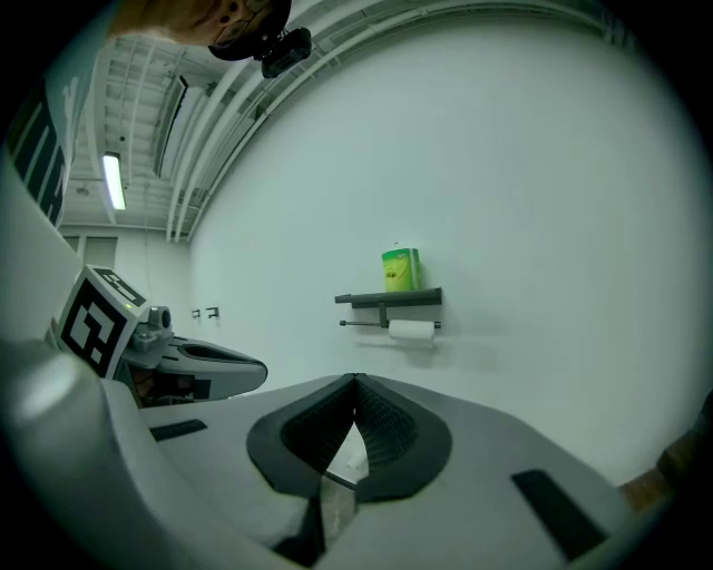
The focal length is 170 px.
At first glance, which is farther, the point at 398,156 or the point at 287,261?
the point at 287,261

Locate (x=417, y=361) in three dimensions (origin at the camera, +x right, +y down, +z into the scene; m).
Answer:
(0.181, 0.223, 0.461)

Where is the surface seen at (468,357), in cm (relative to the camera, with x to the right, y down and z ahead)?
(30.3, 19.4, 38.7)

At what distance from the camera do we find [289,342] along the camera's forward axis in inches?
30.12

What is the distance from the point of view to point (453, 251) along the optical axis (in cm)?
40.6

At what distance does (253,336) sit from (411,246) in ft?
3.477

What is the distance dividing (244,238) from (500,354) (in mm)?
1431

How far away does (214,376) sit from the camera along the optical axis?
111 millimetres

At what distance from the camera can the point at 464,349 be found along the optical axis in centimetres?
39.5

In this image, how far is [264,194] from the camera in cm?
89.3

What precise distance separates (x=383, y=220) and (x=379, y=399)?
0.509 m

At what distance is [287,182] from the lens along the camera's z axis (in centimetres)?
76.8

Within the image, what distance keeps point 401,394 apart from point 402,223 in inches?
18.86

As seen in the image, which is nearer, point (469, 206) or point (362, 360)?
point (469, 206)

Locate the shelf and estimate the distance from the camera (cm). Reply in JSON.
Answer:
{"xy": [390, 298], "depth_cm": 40.3}

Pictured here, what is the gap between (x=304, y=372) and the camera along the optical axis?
0.715 metres

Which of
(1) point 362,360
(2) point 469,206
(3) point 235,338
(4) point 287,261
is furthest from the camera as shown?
(3) point 235,338

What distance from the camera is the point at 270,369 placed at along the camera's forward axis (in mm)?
878
